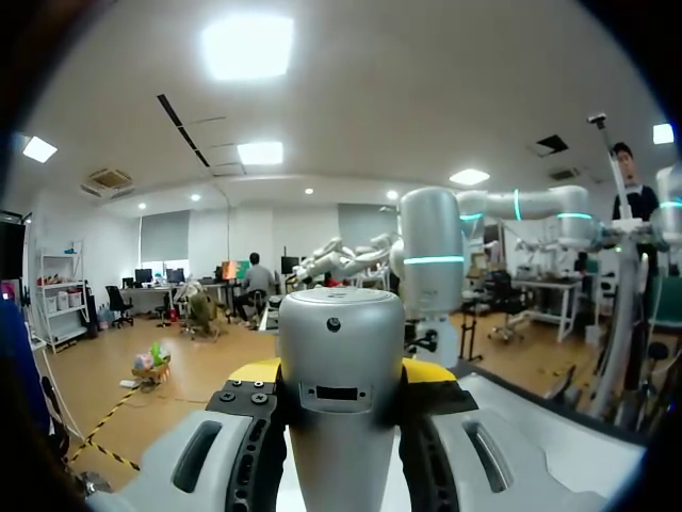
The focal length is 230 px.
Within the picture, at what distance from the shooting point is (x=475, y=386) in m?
0.474

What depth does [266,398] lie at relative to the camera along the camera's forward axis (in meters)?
0.067

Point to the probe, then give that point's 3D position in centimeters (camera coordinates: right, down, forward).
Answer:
[341, 341], at (-0.2, 2.5, 7.0)

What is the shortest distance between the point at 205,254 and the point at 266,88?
3.837 m

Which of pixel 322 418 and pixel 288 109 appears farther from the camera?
pixel 288 109

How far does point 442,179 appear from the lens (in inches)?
156.16

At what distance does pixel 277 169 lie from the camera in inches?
130.37

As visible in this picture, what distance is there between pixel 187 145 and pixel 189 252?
2822mm

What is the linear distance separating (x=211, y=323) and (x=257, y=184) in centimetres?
249.8

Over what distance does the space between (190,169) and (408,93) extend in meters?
3.170

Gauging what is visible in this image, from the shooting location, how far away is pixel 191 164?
253.2 centimetres

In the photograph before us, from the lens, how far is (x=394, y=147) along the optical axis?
9.185ft

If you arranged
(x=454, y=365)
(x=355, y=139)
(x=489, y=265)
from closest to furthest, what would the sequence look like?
(x=454, y=365), (x=355, y=139), (x=489, y=265)

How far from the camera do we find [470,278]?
3753 mm

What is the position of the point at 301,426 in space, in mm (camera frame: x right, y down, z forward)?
(-18, 65, 73)

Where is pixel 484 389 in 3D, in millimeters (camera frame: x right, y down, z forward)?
(366, 335, 449)

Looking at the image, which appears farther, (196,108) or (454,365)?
(196,108)

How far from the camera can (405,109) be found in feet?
6.195
